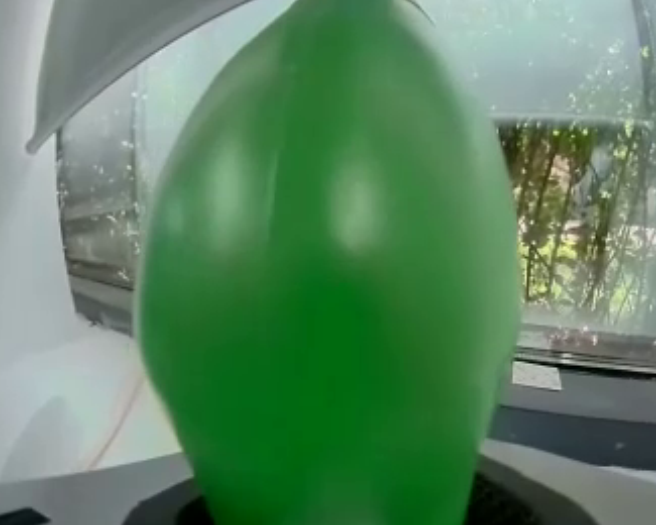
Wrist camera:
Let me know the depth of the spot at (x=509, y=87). 29.6 cm.
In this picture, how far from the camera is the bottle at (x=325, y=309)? 4.6 cm.
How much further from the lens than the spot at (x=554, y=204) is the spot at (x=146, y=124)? 29.0 cm.
